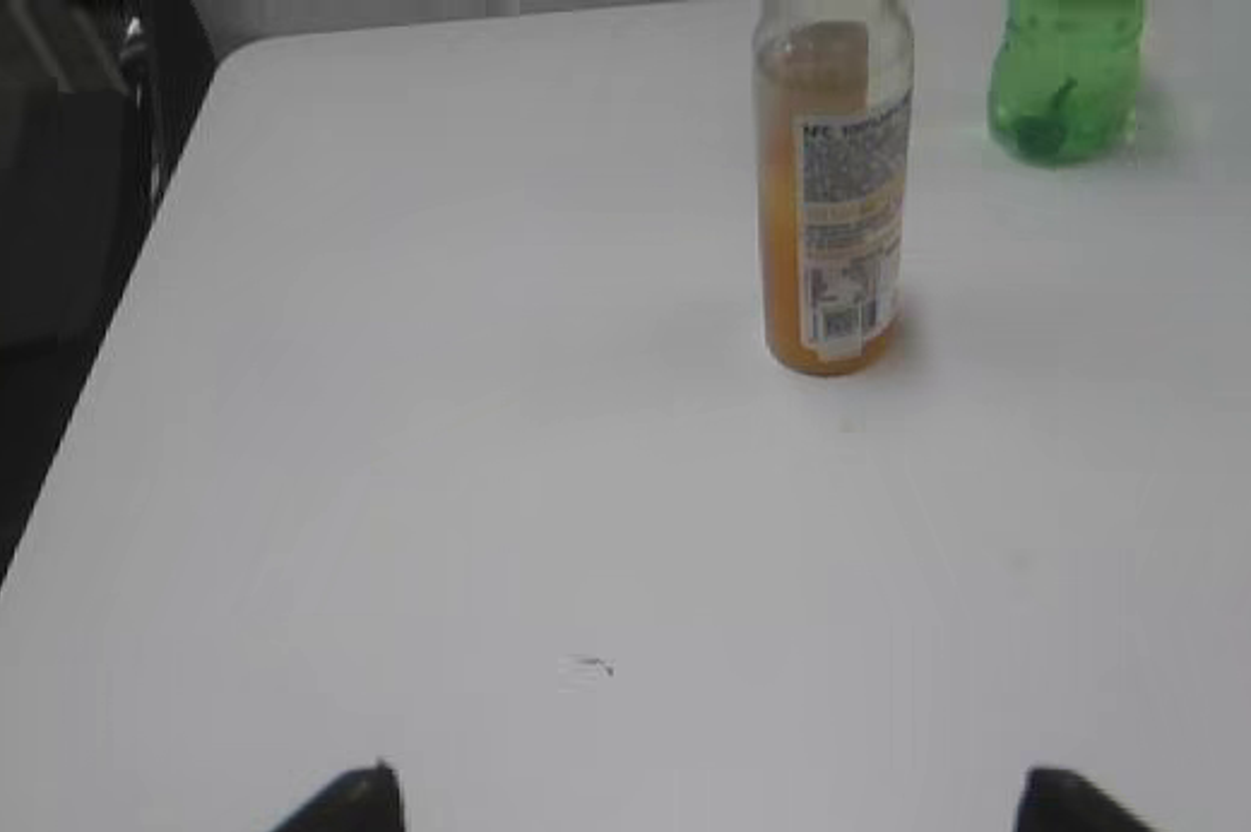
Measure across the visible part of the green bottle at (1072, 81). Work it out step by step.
True size ≈ 6.2 cm
Endpoints: (992, 75), (1138, 86)
Size in the image = √((1138 - 992)² + (86 - 75)²) = 146 px
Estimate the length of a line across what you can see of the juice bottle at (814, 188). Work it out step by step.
True size ≈ 5.3 cm
Endpoints: (759, 188), (905, 188)
Size in the image = 905 - 759 = 146 px
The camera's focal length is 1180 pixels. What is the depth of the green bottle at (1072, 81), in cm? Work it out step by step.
Depth = focal length × true size / size in the image = 1180 × 6.2 / 146 = 50.1 cm
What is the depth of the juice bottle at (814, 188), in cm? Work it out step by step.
Depth = focal length × true size / size in the image = 1180 × 5.3 / 146 = 42.8 cm
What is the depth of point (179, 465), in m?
0.465
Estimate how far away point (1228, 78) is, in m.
0.565
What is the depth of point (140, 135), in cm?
68.2
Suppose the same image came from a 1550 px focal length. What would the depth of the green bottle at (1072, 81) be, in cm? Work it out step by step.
Depth = focal length × true size / size in the image = 1550 × 6.2 / 146 = 65.8 cm
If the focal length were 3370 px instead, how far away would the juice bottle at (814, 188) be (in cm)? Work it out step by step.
Depth = focal length × true size / size in the image = 3370 × 5.3 / 146 = 122.3 cm
